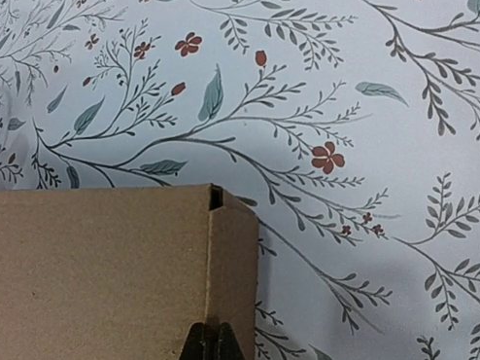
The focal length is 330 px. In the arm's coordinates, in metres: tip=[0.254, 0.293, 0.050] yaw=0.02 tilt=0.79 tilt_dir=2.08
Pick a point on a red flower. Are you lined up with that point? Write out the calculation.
Red flower: pixel (325, 158)
Where the gripper would land if it went straight down: (211, 336)
Error right in the image ≈ 0.033 m
Error up in the image ≈ 0.063 m
Image right, in the arm's axes = (cos(yaw), sin(yaw)) = (cos(0.02), sin(0.02)) = (1.000, 0.020)
Image up, in the arm's axes = (-sin(yaw), cos(yaw)) = (-0.020, 1.000)
Move = error right × image right + error up × image up = 0.033 × (1.000, 0.020) + 0.063 × (-0.020, 1.000) = (0.032, 0.064) m
Target = tip + move = (0.254, 0.293) + (0.032, 0.064) = (0.286, 0.357) m
Distance to move = √(0.032² + 0.064²) = 0.072 m
Lined up (within 0.02 m)? 0.072 ≥ 0.02, so no
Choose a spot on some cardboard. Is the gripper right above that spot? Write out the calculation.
Cardboard: pixel (80, 289)
Where the gripper would land if it went straight down: (211, 336)
Error right in the image ≈ -0.050 m
Error up in the image ≈ 0.012 m
Image right, in the arm's axes = (cos(yaw), sin(yaw)) = (cos(0.02), sin(0.02)) = (1.000, 0.020)
Image up, in the arm's axes = (-sin(yaw), cos(yaw)) = (-0.020, 1.000)
Move = error right × image right + error up × image up = -0.050 × (1.000, 0.020) + 0.012 × (-0.020, 1.000) = (-0.050, 0.011) m
Target = tip + move = (0.254, 0.293) + (-0.050, 0.011) = (0.204, 0.304) m
Distance to move = √((-0.050)² + 0.011²) = 0.051 m
Lined up (within 0.02 m)? 0.051 ≥ 0.02, so no
